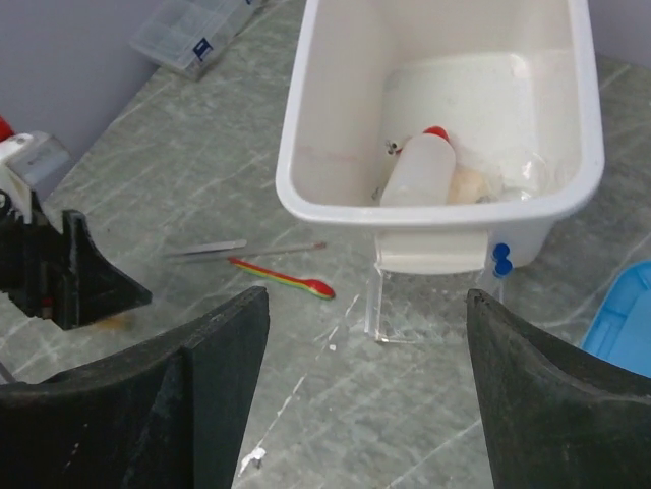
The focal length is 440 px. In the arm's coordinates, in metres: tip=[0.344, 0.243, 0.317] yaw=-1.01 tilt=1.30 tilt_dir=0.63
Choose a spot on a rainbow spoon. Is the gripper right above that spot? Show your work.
Rainbow spoon: pixel (306, 284)
Going straight down, the gripper lands at: (457, 391)
Error right in the picture ≈ -0.158 m
Error up in the picture ≈ 0.113 m
Picture right, in the arm's axes = (cos(yaw), sin(yaw)) = (cos(-1.01), sin(-1.01)) = (0.532, -0.847)
Picture up, in the arm's axes = (-sin(yaw), cos(yaw)) = (0.847, 0.532)
Move = error right × picture right + error up × picture up = -0.158 × (0.532, -0.847) + 0.113 × (0.847, 0.532) = (0.012, 0.194) m
New position = tip + move = (0.344, 0.243) + (0.012, 0.194) = (0.356, 0.437) m
Distance to move = √(0.012² + 0.194²) = 0.194 m
Lined up (within 0.02 m)? 0.194 ≥ 0.02, so no
